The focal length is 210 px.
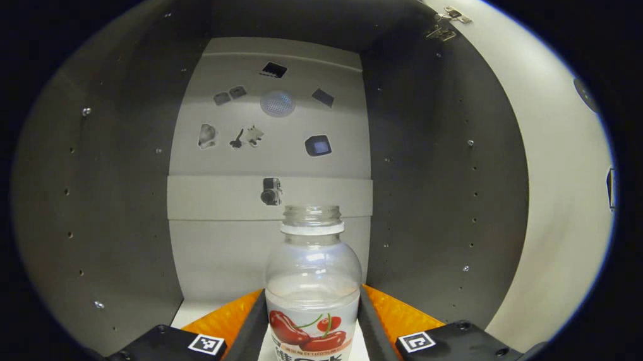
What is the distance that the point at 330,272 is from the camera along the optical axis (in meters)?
0.096

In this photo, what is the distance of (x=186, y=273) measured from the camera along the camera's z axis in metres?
0.236

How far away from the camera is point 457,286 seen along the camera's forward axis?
168 millimetres

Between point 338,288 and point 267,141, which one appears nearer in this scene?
point 338,288

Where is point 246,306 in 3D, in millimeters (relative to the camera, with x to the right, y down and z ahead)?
(-46, 87, 95)

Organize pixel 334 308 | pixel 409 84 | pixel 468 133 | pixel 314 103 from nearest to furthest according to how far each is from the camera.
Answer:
pixel 334 308 < pixel 468 133 < pixel 409 84 < pixel 314 103

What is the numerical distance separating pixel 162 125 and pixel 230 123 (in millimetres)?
117

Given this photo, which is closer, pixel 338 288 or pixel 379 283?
pixel 338 288

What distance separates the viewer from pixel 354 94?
1.282ft

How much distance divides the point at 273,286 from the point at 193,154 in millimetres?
274

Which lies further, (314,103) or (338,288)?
(314,103)

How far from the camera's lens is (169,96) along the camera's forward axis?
0.216m

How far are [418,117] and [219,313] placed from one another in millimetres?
336

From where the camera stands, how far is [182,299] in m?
0.222

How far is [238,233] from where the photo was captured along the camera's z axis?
27.6 cm

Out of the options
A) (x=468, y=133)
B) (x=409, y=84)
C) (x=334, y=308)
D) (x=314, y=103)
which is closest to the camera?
(x=334, y=308)

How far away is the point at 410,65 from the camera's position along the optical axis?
0.867 feet

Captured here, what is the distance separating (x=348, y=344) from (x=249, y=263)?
0.733 feet

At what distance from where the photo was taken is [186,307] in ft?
0.695

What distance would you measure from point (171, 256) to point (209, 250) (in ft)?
0.225

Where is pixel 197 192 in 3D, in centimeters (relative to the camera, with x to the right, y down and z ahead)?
(-18.6, 1.7, 26.2)

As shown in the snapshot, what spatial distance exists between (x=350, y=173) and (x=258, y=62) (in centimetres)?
31.8

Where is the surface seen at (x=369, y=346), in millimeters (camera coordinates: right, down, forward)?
(27, 97, 69)
